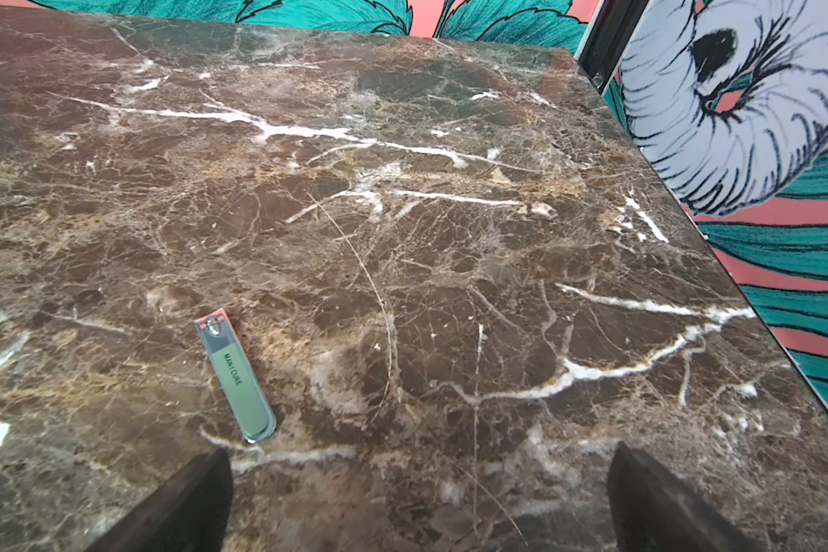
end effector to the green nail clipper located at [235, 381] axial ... 6.2 cm
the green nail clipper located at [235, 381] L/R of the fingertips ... left
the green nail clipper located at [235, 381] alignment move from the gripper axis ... 7.7 cm left and 3.3 cm down
